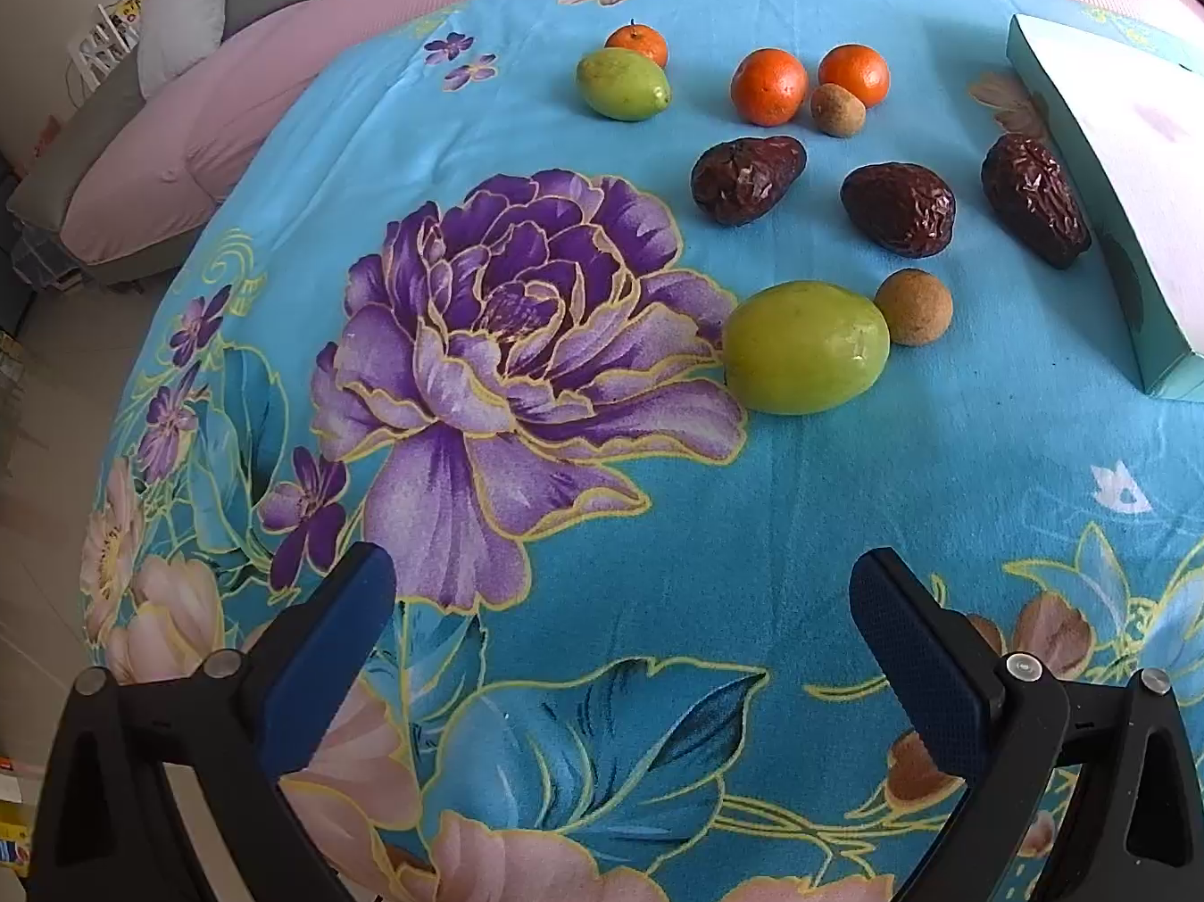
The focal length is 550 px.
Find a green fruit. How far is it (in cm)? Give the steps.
Position in the image: (804, 348)
Edge pixels: (806, 281), (806, 413)
Apparent size = 413 - 281 = 132 px
Actual size ~ 3.8 cm
Depth = focal length * actual size / apparent size = 550 * 3.8 / 132 = 15.8 cm
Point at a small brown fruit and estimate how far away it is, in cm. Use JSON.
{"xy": [839, 114], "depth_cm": 21.0}
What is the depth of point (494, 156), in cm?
26.2
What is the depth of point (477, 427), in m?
0.186
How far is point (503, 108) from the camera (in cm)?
28.6
